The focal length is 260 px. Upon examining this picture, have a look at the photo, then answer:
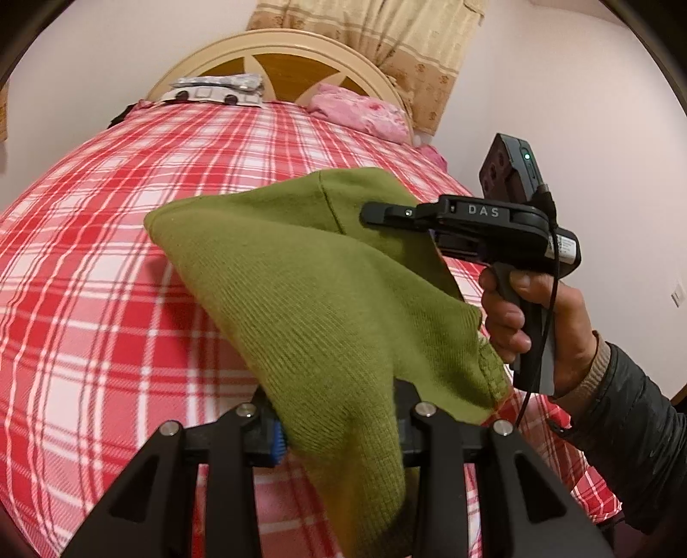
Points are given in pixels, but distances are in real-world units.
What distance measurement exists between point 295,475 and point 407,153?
1.338m

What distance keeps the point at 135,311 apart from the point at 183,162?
37.0 centimetres

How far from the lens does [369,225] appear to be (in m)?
0.189

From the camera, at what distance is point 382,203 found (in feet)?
0.621

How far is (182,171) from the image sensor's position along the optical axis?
14.90 inches

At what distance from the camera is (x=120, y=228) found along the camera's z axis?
24.8cm

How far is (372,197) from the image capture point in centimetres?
19.5

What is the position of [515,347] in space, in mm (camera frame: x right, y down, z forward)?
(136, 42, 163)

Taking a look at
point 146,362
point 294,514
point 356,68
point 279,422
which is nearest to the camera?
point 279,422

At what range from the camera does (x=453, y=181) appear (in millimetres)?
1039

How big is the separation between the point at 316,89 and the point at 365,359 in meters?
1.761

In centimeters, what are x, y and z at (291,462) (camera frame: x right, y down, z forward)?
(-3.0, 11.6, 15.0)

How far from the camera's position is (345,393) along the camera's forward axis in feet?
0.254

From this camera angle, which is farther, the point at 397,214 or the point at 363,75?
the point at 363,75

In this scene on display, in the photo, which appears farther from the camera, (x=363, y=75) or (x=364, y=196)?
(x=363, y=75)

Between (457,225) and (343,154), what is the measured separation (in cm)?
67.3

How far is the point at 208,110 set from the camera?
82.1 cm
